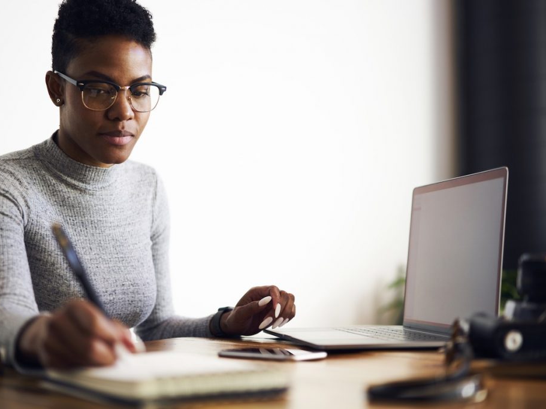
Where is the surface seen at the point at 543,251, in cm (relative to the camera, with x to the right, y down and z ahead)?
(136, 24, 340)

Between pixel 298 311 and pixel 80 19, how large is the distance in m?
2.08

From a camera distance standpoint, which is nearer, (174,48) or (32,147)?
(32,147)

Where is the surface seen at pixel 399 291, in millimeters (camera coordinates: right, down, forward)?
(701, 485, 3743)

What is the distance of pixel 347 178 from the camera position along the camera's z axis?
348 centimetres

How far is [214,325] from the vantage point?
143 centimetres

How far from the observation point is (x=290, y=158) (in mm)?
3225

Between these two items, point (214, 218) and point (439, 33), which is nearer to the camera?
point (214, 218)

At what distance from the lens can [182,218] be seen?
2796mm

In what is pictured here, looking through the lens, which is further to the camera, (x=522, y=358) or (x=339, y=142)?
(x=339, y=142)

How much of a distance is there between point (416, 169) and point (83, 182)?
2616mm

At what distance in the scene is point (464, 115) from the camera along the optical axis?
13.0ft

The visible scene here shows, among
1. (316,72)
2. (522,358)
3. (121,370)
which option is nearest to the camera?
(121,370)

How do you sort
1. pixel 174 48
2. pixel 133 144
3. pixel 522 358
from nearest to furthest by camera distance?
pixel 522 358
pixel 133 144
pixel 174 48

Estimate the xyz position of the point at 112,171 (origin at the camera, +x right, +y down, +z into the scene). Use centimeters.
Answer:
(-37, -8, 155)

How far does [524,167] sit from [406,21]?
1.06 m

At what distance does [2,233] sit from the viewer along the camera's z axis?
1166 mm

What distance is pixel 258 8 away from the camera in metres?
3.10

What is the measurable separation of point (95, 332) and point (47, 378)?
12cm

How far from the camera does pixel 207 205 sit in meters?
2.89

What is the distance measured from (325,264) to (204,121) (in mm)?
979

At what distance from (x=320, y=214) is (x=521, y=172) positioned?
3.46ft

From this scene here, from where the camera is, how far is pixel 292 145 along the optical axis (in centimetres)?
323
